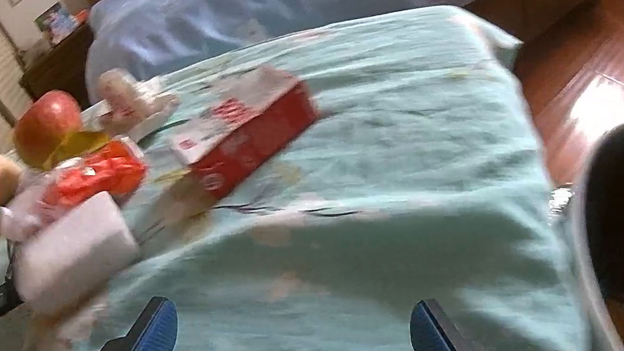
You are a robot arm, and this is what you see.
In this photo, which way must the orange wrapper travel vertically to reach the red box near column 264, row 109: up or down?
Answer: Up
Compared to the orange wrapper, does the red box near column 264, row 109 lie to the left or the right in this wrist-camera image?
Answer: Right
